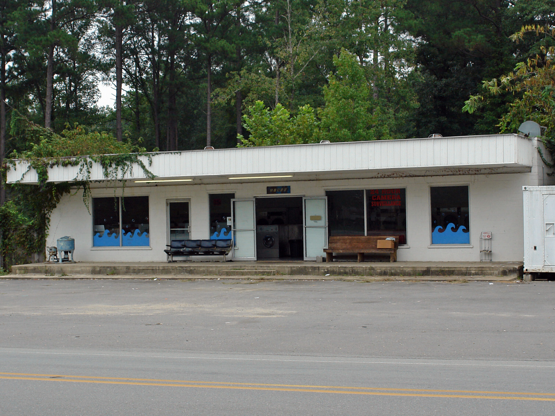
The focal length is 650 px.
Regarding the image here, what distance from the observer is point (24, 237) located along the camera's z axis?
24.1m

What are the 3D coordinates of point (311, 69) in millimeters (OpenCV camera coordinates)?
(2437, -9824, 45791)

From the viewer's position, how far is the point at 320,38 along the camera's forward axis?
42.4 m

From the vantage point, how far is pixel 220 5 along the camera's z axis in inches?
1790

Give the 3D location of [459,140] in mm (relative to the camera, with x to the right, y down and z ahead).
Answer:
(4972, -1860, 17528)

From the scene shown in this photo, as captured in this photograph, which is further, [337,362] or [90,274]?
[90,274]

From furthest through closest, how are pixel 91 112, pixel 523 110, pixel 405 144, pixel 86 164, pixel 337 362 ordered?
pixel 91 112 > pixel 523 110 > pixel 86 164 > pixel 405 144 > pixel 337 362

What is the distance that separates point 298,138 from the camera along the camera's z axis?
112 feet

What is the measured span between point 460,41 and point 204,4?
17.8m

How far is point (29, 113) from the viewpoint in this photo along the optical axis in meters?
50.4

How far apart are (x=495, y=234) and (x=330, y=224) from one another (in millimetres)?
5188

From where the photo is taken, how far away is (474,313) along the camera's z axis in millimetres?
11521

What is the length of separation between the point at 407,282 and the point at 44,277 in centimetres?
1182

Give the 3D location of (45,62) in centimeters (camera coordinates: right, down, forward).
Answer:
(-1592, -1004, 4488)

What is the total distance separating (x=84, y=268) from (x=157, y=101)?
3181 centimetres

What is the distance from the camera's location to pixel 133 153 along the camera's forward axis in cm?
2082

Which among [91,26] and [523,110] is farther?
[91,26]

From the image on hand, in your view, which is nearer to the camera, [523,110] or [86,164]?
[86,164]

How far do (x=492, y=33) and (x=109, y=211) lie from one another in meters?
30.5

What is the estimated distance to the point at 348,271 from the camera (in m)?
18.6

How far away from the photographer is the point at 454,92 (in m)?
42.3

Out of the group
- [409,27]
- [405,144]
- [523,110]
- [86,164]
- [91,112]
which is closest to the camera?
[405,144]

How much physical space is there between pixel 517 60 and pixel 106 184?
28.2 meters
